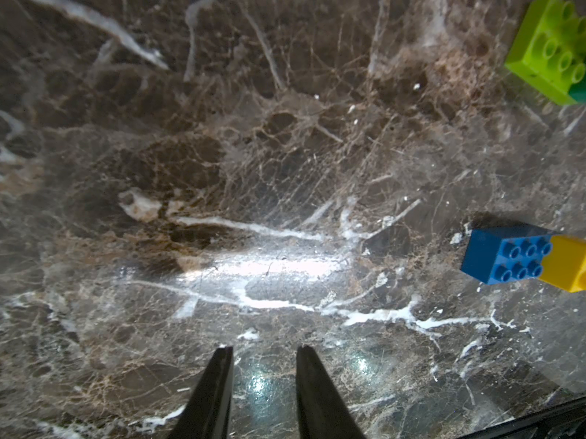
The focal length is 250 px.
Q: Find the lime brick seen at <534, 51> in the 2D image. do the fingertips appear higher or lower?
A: lower
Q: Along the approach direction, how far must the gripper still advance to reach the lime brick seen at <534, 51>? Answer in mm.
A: approximately 97 millimeters
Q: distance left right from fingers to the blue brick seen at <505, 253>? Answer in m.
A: 0.159 meters to the right
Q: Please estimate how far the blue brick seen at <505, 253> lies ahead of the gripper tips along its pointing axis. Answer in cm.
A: approximately 7.2 centimeters
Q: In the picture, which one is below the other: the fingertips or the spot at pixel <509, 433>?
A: the spot at pixel <509, 433>
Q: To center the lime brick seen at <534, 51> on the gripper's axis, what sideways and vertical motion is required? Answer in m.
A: 0.149 meters to the right; 0.105 meters up
